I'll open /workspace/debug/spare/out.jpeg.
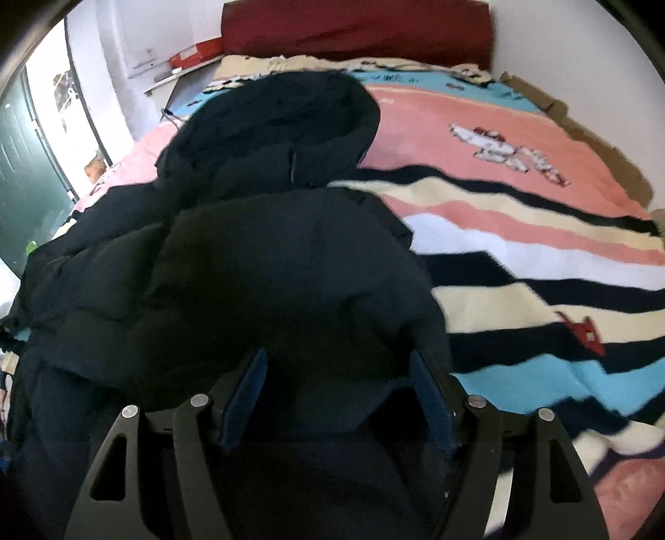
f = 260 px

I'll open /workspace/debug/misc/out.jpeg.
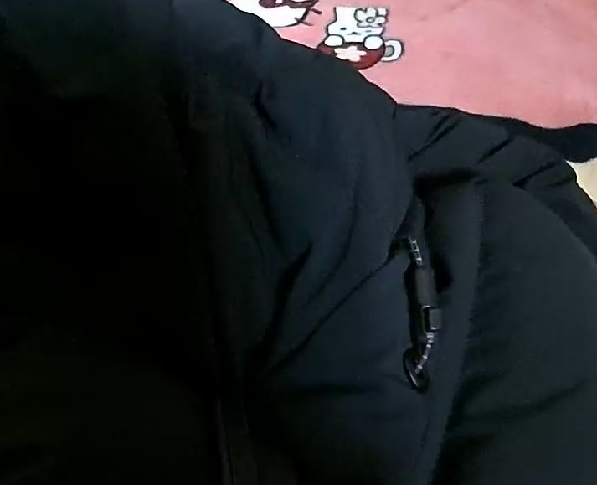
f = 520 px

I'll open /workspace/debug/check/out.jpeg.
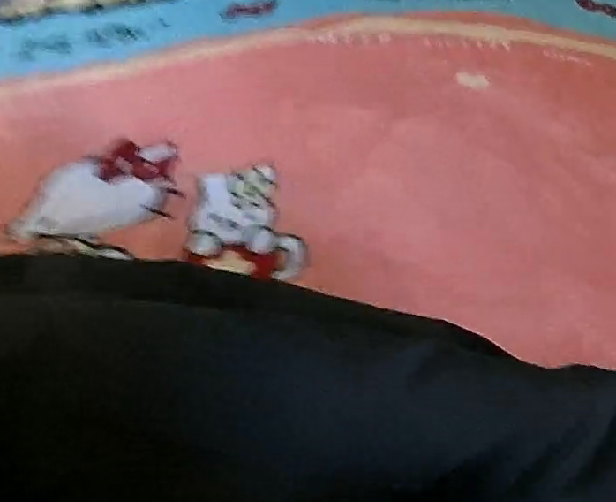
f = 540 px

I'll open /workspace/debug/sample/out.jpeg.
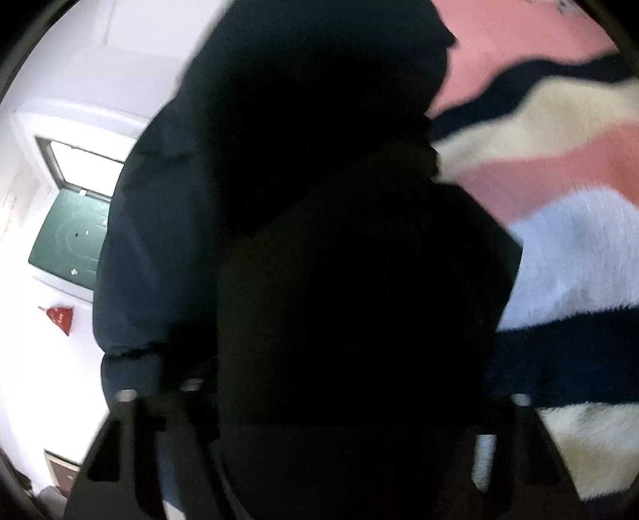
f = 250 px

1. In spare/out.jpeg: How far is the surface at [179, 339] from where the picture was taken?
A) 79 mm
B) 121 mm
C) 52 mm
B)
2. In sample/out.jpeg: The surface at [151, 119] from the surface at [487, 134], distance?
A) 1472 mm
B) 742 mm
A)
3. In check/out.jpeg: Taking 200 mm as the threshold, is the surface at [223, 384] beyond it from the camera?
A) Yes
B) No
B)
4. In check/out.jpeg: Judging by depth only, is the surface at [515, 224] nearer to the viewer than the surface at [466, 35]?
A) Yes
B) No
A)
